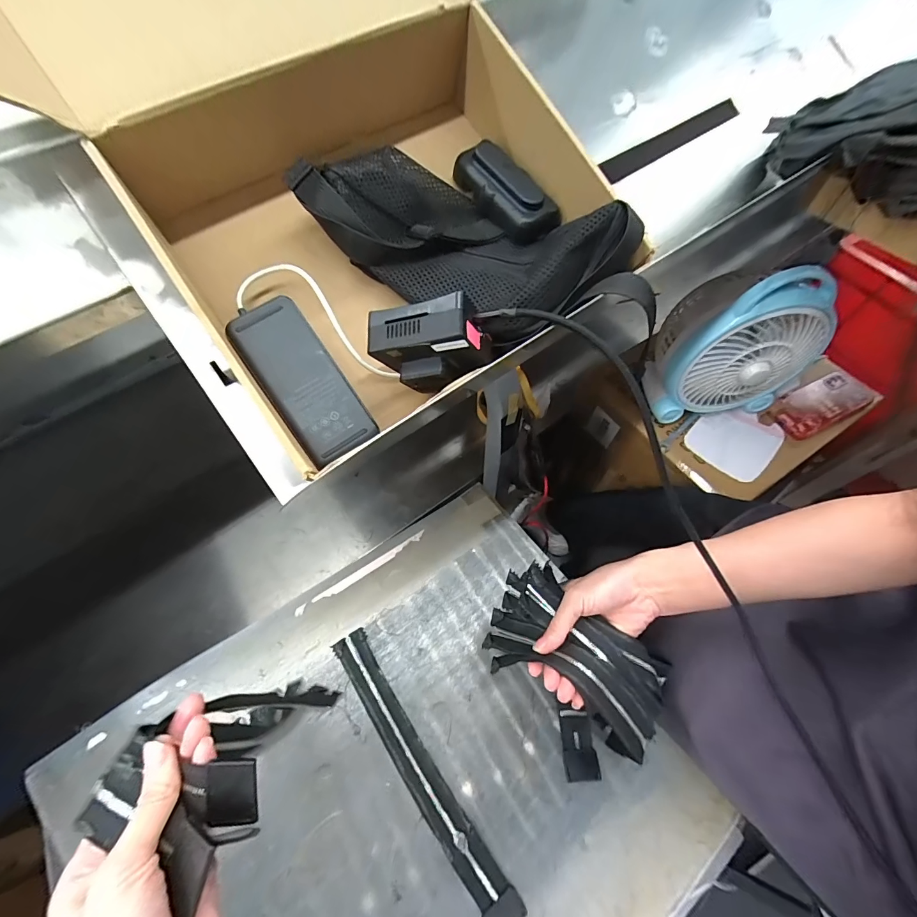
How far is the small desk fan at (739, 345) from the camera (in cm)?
57.5
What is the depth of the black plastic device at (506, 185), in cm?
36.2
